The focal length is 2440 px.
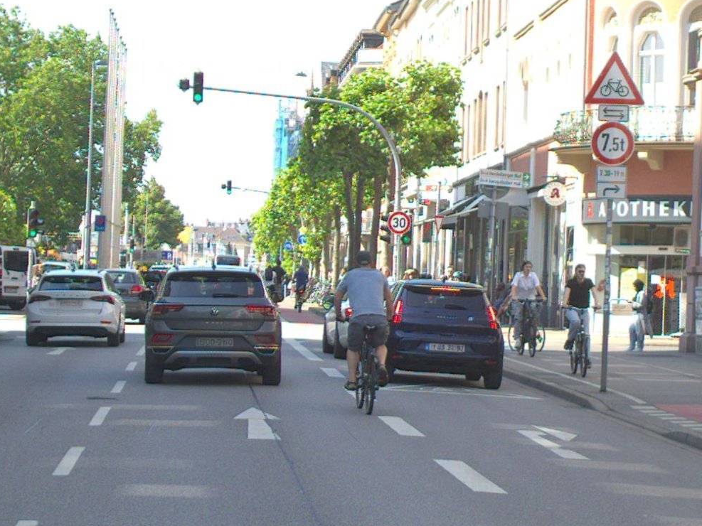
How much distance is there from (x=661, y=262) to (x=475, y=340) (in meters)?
31.9

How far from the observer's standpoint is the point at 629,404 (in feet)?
101

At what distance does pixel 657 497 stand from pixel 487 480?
131 centimetres

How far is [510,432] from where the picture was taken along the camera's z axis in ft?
81.0

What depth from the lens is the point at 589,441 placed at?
79.1ft

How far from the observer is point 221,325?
30.7m

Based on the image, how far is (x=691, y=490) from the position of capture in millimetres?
19049

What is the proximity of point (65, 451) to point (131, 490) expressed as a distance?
3.41 metres

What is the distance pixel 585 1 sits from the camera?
7157 cm

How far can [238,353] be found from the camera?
3070 cm

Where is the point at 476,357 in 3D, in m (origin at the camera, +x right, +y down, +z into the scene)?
(1.76, 1.30, 34.04)

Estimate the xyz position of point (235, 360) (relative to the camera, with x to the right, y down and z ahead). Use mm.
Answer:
(-1460, 1229, 30774)

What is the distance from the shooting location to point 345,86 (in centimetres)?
7791

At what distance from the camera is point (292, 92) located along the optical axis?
6596cm

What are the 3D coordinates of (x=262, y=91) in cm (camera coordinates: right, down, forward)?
(-241, -462, 6605)
